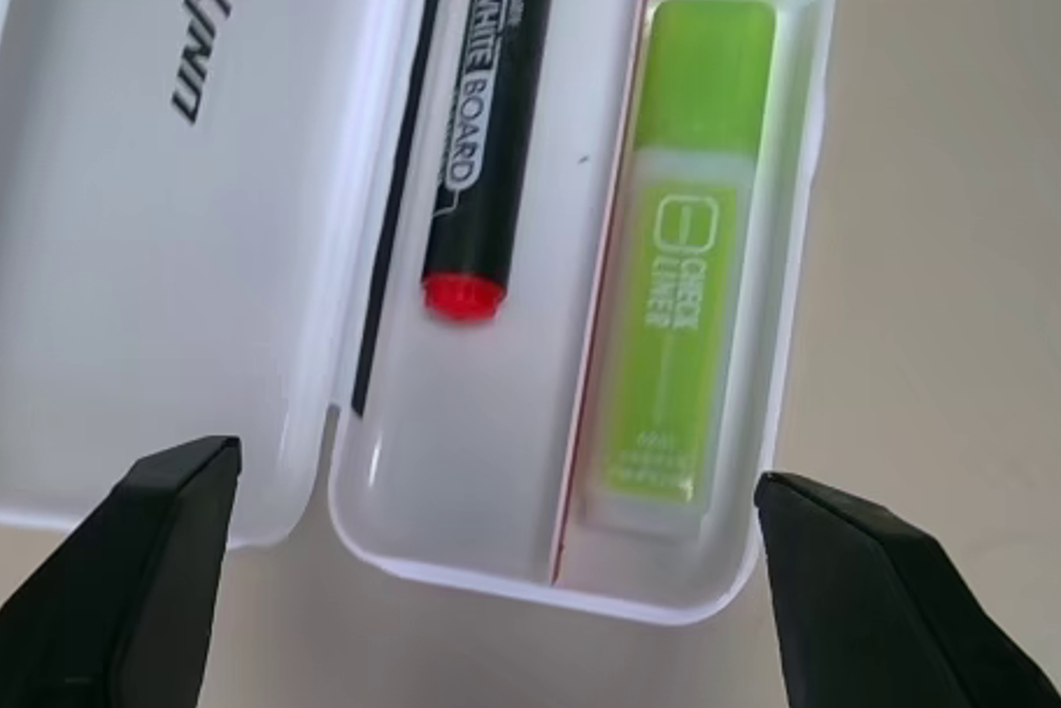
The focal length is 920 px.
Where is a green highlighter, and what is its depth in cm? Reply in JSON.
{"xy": [708, 54], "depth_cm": 19.1}
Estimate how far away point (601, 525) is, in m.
0.186
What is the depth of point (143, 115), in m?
0.154
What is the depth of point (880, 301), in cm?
18.3
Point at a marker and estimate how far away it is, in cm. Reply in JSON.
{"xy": [475, 215], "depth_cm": 19.1}
